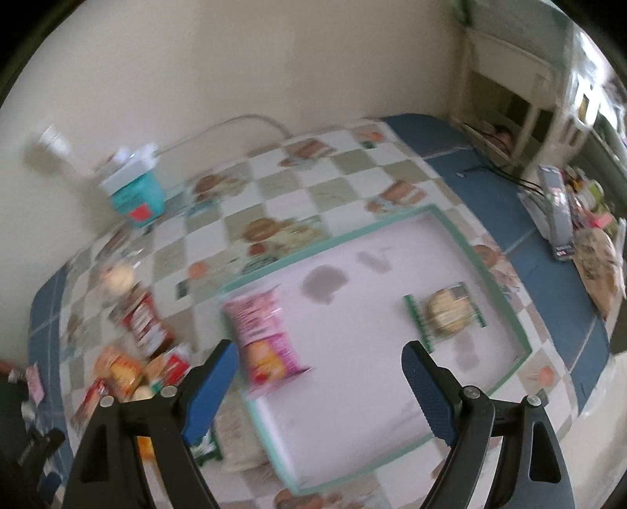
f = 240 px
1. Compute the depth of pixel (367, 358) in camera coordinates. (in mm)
232 mm
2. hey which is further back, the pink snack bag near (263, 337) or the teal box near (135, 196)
The teal box
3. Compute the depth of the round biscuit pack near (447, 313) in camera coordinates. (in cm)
22.4 cm
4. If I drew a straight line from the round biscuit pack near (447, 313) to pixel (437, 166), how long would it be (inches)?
11.2 in
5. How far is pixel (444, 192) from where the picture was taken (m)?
0.331 m
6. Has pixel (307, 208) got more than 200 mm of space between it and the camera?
Yes
